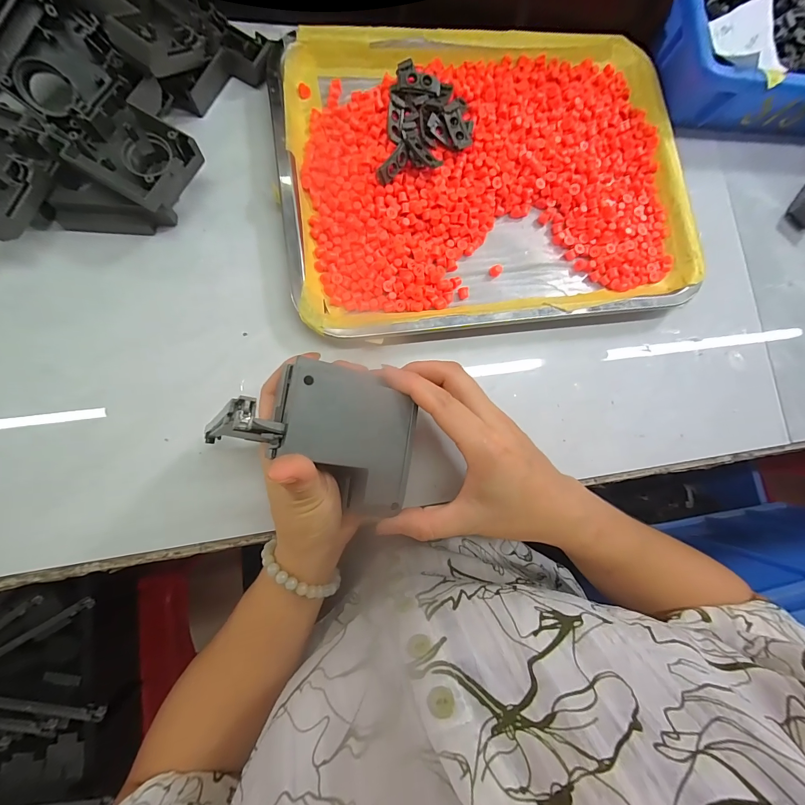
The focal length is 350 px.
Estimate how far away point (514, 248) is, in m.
0.284
